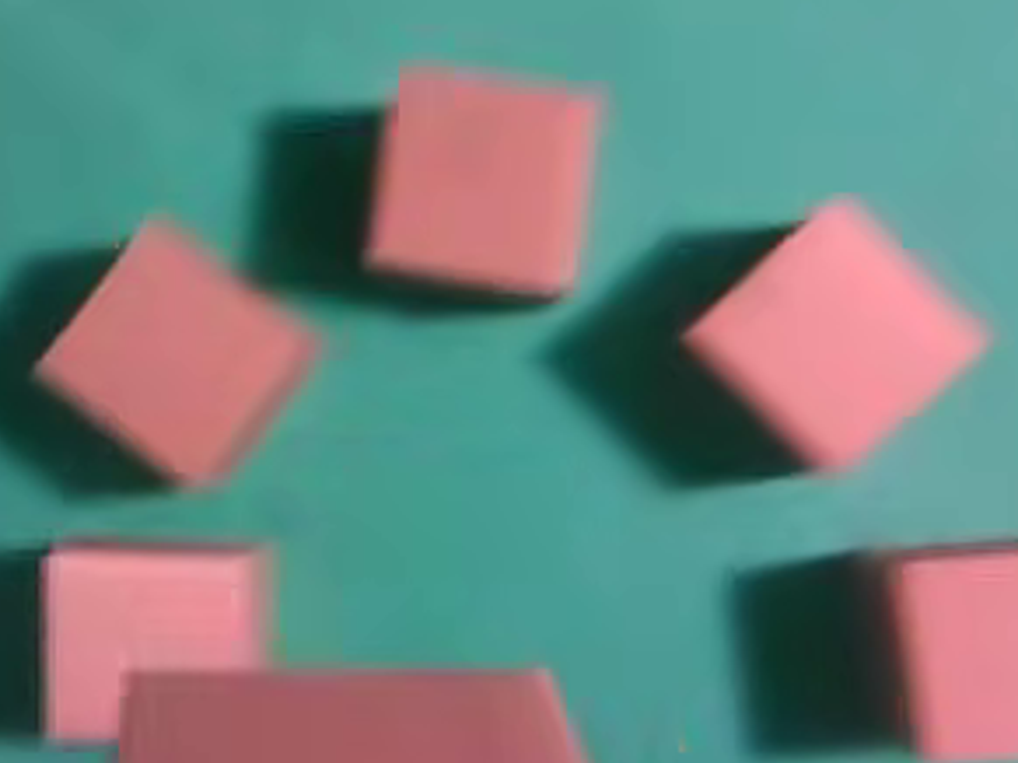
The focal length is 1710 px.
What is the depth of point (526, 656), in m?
0.272
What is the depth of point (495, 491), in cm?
27.3
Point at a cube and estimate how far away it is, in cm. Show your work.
Pixel: (837, 337)
Endpoints: (759, 262), (912, 415)
Size in the image = √((912 - 759)² + (415 - 262)²) = 216 px
True size ≈ 3.1 cm
Distance = focal length · true size / size in the image = 1710 · 3.1 / 216 = 24.5 cm
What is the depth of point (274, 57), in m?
0.278
